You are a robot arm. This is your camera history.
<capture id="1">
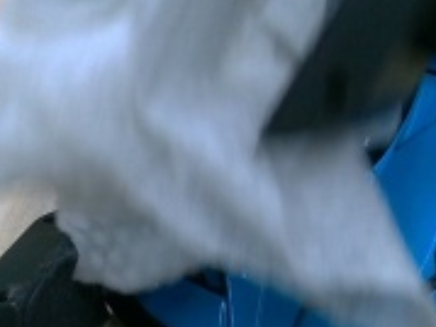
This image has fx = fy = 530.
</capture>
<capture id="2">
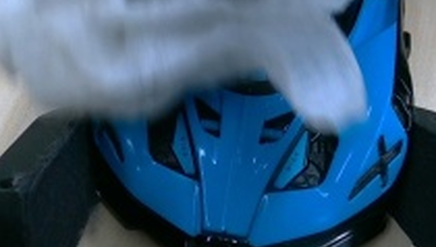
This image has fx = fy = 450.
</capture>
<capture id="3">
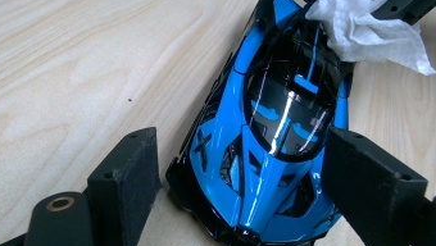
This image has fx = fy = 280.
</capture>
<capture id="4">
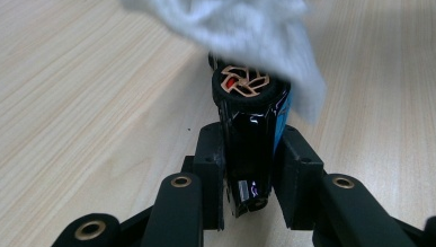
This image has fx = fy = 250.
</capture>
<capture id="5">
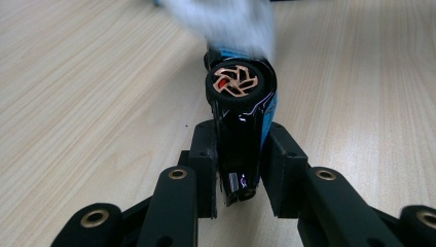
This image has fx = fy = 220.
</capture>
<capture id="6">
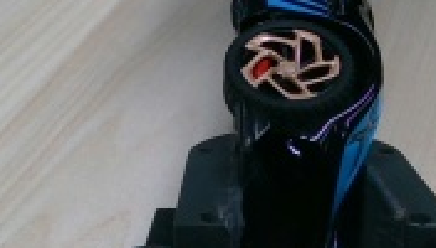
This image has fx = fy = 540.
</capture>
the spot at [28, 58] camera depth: 19.8 centimetres.
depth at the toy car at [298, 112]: 7.0 centimetres.
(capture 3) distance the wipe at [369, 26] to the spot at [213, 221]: 11.9 centimetres.
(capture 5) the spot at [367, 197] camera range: 11.6 centimetres.
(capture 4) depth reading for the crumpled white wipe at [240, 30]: 7.4 centimetres.
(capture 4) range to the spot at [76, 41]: 23.0 centimetres.
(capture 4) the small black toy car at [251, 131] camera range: 7.8 centimetres.
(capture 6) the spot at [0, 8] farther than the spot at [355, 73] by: 14.8 centimetres.
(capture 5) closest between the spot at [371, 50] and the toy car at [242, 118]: The toy car at [242, 118].
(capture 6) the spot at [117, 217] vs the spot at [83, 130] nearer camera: The spot at [117, 217].
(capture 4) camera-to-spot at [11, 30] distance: 25.3 centimetres.
